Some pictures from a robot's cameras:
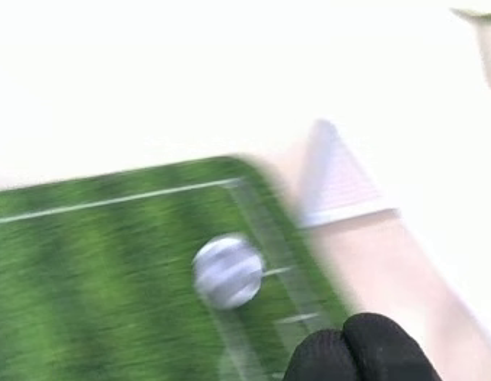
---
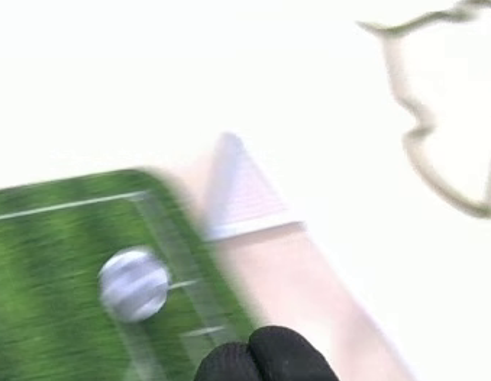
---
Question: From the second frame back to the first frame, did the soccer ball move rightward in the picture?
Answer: Yes

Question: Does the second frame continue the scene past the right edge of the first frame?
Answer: Yes

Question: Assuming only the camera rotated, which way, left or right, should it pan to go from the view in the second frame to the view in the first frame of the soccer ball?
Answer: Left

